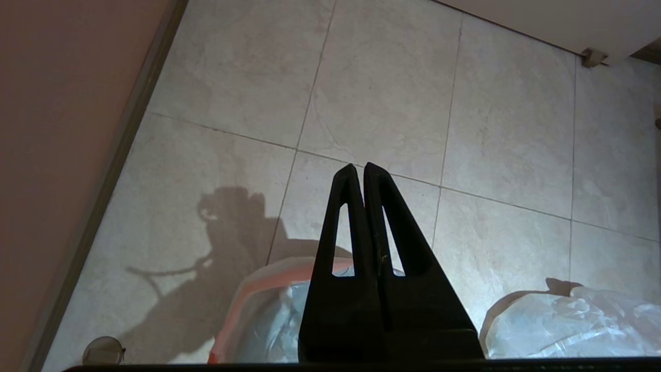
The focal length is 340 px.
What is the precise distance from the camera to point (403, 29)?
2.640 ft

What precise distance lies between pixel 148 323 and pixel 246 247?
20.8cm

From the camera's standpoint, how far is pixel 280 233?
0.651m

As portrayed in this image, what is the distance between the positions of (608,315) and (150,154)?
2.792 feet

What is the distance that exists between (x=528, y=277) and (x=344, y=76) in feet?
1.890

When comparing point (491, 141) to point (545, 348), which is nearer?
point (545, 348)

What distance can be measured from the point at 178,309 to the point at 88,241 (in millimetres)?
198

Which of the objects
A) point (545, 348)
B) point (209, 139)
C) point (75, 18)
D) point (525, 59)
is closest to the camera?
point (75, 18)

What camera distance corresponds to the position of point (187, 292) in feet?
1.988

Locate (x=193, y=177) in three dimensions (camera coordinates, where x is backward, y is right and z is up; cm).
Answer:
(-66.1, -26.6, 2.2)

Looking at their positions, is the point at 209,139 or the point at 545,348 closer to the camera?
the point at 545,348

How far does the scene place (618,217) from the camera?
2.413ft

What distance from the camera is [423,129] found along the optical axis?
2.433 feet

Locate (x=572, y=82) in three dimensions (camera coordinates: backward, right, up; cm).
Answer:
(-82.2, 60.6, 26.3)

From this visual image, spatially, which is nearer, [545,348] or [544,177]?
[545,348]

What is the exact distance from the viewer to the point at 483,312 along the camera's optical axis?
2.127ft

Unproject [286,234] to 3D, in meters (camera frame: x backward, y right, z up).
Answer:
(-0.651, -0.082, -0.089)

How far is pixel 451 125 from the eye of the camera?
75.1 centimetres

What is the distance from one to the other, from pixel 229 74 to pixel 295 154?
0.750ft

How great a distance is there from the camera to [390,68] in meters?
0.773

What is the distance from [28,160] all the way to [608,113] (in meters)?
1.142

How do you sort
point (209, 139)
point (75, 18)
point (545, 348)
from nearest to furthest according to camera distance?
point (75, 18) < point (545, 348) < point (209, 139)

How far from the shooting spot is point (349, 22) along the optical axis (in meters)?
0.792
